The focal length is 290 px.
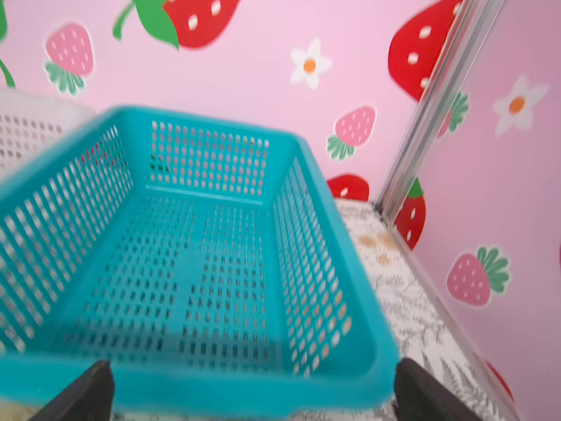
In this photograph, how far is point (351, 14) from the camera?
41.2cm

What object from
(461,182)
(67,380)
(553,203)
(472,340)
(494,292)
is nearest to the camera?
(67,380)

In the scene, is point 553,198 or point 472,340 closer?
point 553,198

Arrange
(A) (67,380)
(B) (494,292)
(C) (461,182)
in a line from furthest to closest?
1. (C) (461,182)
2. (B) (494,292)
3. (A) (67,380)

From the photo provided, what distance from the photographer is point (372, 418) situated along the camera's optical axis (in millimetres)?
234

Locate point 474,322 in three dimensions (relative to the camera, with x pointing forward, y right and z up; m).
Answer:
(0.381, 0.239, -0.130)

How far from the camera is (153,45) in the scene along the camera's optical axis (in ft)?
1.299

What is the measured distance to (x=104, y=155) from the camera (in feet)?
1.019

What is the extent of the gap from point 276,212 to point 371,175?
0.238m

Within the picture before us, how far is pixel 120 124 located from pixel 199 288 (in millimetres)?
223

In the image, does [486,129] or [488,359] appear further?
[486,129]

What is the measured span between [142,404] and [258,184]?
1.095ft

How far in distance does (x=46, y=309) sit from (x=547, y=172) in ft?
1.587

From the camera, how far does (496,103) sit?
0.385 m

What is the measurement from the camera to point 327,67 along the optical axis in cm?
44.3

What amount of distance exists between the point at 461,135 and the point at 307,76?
233mm

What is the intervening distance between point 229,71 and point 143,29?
0.128 meters

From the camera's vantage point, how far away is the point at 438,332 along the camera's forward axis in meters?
0.324

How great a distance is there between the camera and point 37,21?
0.362 m

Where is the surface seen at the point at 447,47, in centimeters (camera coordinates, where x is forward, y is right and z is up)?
(44.4, 24.1, 22.2)

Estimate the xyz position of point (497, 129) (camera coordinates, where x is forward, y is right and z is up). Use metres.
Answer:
(0.381, 0.264, 0.093)

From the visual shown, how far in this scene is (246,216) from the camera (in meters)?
0.407

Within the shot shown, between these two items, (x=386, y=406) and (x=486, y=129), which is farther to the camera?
(x=486, y=129)
